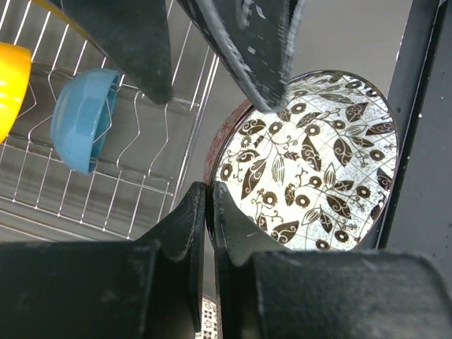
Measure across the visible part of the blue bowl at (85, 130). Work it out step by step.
Physical size ≈ 10.3 cm
Edges: (71, 168), (93, 69)
Size in the image = sqrt((93 - 71)^2 + (168 - 69)^2) = 101 px
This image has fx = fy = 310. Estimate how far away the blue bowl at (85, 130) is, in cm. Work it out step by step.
Depth = focal length * physical size / size in the image = 310 * 10.3 / 101 = 31.6 cm
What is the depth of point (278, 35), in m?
0.107
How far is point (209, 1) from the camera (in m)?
0.088
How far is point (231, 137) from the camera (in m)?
0.137
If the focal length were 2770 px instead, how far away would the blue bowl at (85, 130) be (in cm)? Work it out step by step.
Depth = focal length * physical size / size in the image = 2770 * 10.3 / 101 = 282.5 cm
